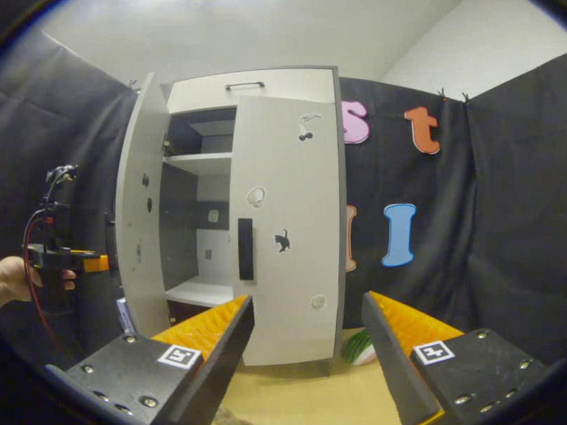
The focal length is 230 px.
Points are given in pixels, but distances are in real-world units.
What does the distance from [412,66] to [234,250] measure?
2.401 m

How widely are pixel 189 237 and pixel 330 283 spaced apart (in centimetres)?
53.6

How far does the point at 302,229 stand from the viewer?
524mm

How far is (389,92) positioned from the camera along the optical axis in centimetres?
92.2

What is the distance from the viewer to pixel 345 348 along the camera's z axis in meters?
0.682

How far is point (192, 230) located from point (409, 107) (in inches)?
47.10

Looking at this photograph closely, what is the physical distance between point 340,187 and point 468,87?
4.473 ft

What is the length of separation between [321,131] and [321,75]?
25.8 centimetres

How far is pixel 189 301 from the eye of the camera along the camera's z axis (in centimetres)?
56.4

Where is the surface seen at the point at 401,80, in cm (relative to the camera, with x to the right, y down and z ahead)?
(117.5, -153.4, 171.3)

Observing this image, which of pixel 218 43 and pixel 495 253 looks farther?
pixel 218 43

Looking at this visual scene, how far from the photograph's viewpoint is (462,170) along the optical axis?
84.9 centimetres

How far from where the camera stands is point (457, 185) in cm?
85.0

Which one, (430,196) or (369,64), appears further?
(369,64)

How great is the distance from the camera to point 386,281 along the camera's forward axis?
888 millimetres

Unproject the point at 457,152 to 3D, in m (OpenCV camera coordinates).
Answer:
(0.879, -0.342, 0.868)

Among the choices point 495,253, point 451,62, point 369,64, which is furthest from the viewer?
point 369,64

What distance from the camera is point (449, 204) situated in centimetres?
85.3

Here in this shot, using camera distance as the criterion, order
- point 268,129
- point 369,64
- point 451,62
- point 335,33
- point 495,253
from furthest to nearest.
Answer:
point 369,64, point 335,33, point 451,62, point 495,253, point 268,129

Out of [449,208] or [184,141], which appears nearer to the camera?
[184,141]

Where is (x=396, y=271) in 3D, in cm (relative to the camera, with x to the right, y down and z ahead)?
(49.0, 30.5, 88.6)

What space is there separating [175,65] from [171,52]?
242 millimetres

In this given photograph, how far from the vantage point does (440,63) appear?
110.4 centimetres
